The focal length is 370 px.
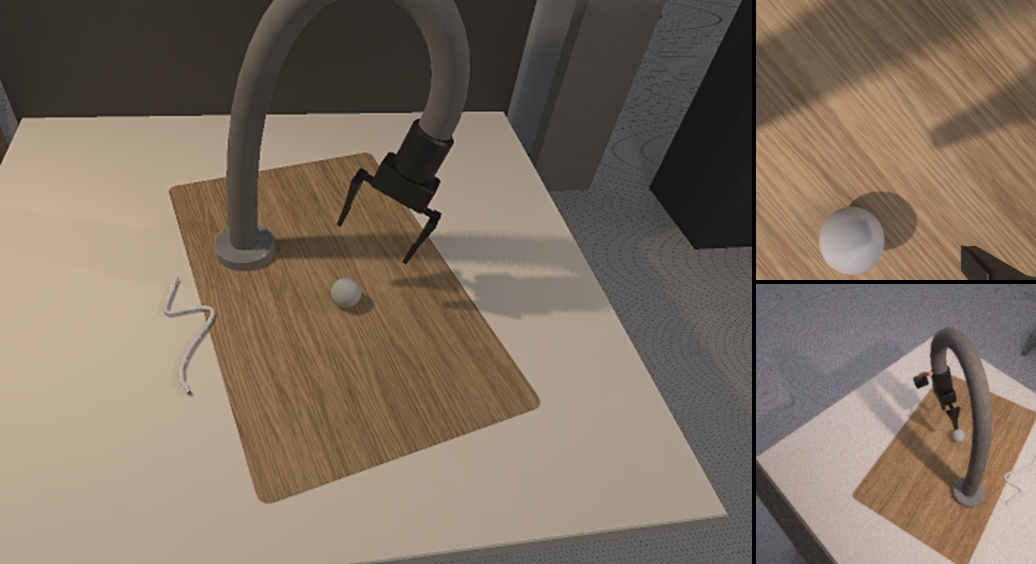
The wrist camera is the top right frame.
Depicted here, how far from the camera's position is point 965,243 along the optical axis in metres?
0.249

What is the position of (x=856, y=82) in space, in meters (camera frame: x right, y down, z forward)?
(-0.026, -0.038, 0.238)

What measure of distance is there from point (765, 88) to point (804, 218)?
0.323ft

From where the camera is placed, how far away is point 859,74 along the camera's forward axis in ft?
0.775

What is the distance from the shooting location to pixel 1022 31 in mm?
215

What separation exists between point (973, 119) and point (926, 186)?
0.053 meters

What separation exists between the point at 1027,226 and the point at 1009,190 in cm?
2.6

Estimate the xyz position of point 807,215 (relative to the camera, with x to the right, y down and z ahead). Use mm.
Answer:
(-66, 56, 266)

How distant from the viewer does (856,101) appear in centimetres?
24.0

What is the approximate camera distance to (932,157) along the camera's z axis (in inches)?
9.45

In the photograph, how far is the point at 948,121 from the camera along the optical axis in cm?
23.3

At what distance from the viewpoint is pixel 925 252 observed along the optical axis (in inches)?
10.06

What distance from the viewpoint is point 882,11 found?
225mm

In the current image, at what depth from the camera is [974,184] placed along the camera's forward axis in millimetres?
239

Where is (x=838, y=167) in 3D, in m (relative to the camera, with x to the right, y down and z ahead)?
(-0.040, 0.019, 0.253)
